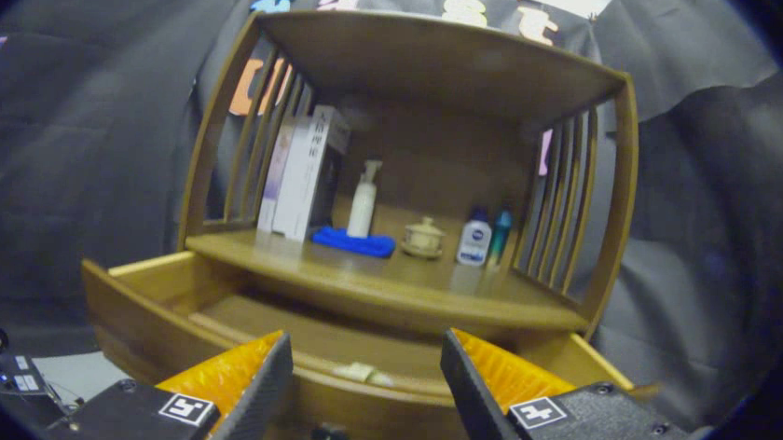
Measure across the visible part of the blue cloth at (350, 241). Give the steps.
Physical size: about 14.3 cm
Opposite edges: (313, 235), (393, 248)
Size in the image = sqrt((393 - 313)^2 + (248 - 235)^2) = 81 px
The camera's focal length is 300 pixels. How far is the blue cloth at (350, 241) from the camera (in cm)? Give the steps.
Depth = focal length * physical size / size in the image = 300 * 14.3 / 81 = 53.0 cm
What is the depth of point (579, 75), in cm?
32.0
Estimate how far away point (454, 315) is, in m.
0.294
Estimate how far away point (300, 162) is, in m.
0.506
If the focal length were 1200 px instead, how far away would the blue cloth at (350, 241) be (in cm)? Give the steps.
Depth = focal length * physical size / size in the image = 1200 * 14.3 / 81 = 211.9 cm
